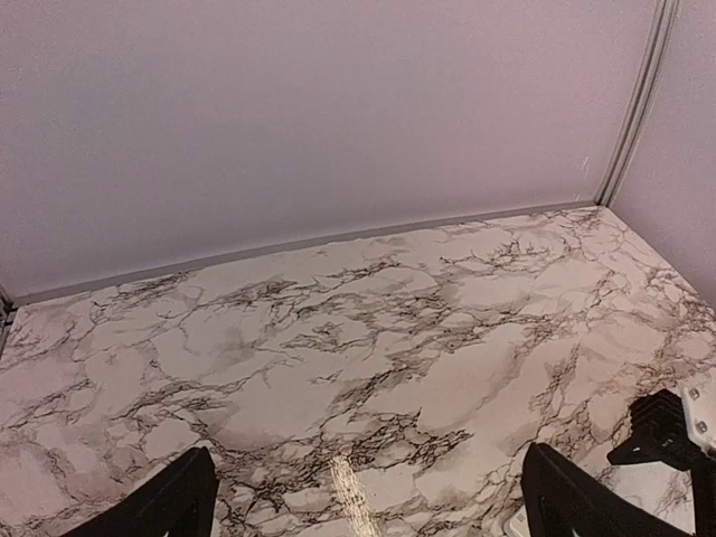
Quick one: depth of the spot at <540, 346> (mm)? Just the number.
419

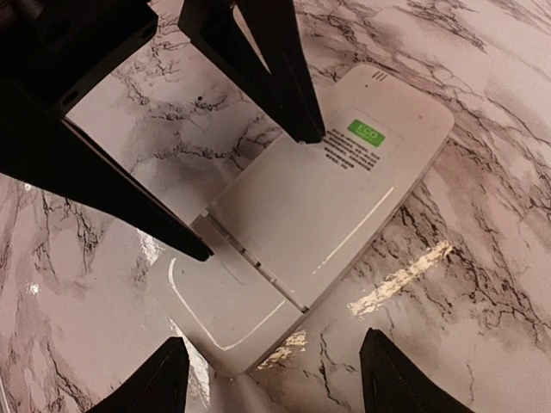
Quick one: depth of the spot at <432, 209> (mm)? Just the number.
111

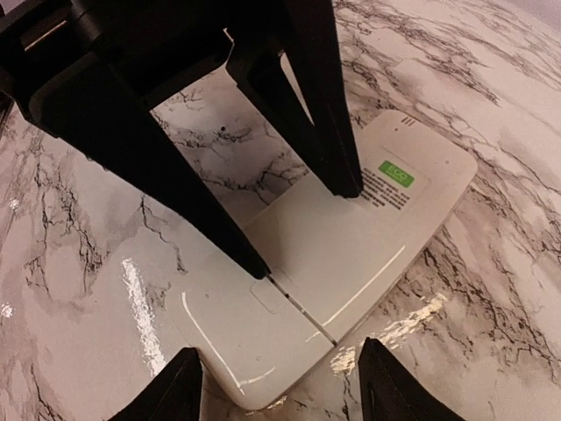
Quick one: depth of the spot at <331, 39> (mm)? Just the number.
77

